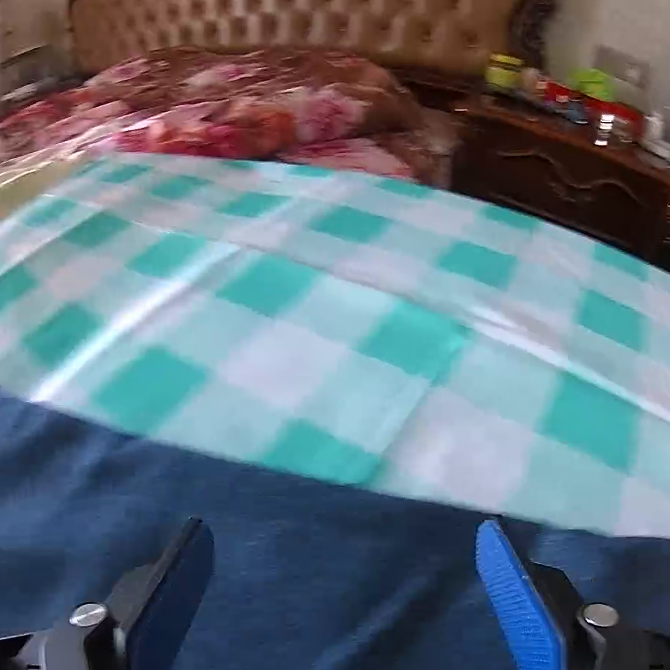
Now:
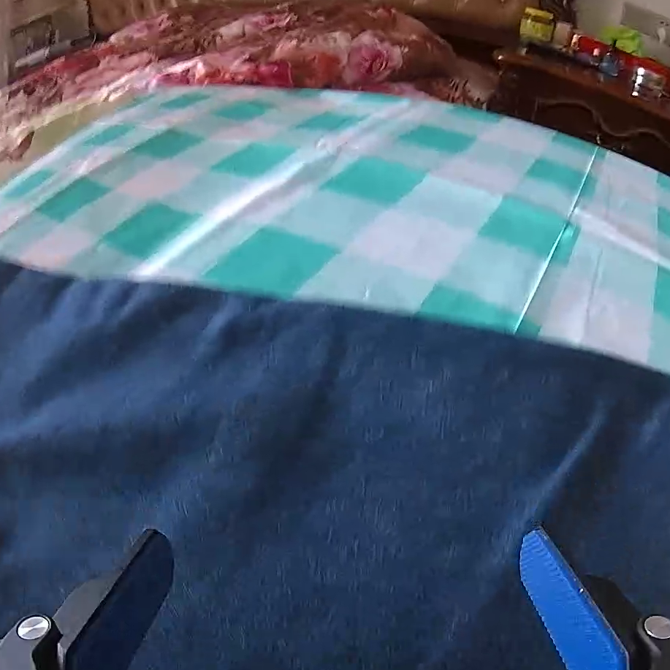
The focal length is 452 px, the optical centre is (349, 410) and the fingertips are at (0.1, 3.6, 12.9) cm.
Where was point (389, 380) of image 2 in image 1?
[223, 529]
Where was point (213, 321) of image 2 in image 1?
[84, 457]
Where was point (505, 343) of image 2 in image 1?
[336, 496]
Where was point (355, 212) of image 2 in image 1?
[237, 327]
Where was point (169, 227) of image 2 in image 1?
[77, 334]
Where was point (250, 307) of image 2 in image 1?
[117, 444]
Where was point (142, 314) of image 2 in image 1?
[38, 438]
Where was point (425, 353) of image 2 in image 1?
[257, 503]
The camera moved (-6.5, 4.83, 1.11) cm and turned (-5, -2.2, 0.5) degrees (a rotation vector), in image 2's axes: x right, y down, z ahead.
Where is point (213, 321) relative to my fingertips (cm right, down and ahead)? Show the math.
Same point in image 1: (84, 457)
Lens distortion: too large to triangulate
Depth by eye ≈ 19.8 cm
Right of the camera ≈ -6.2 cm
Down from the camera ≈ -4.1 cm
Offset = (right, down, depth) - fingertips = (-6.2, -4.1, 19.8) - (0.1, 3.6, 12.9) = (-6.3, -7.7, 6.9) cm
If I closed now, would that point be between the fingertips? no
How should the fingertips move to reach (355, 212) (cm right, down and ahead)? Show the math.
Same point in image 1: (237, 327)
Lens distortion: large, but it mostly cancels out here
Without the rotation = (237, 327) rotated by (5, 2.2, -0.5) degrees = (252, 287)
Parallax in x = 252 - 355 = -103 px
Pixels from centre = 252 - 349 = -97 px
Depth = (focal length * move right - pixels from centre * move ahead) / parallax = (452 * (-6.5) - (-97) * 1.11) / (-103) = (-2938 - (-107.67)) / (-103) = -2830.33 / (-103) = 27.5 cm
Right of the camera ≈ 0.4 cm
Down from the camera ≈ -12.9 cm
Offset = (right, down, depth) - fingertips = (0.4, -12.9, 27.5) - (0.1, 3.6, 12.9) = (0.3, -16.5, 14.6) cm
If I closed now, would that point be between the fingertips? no
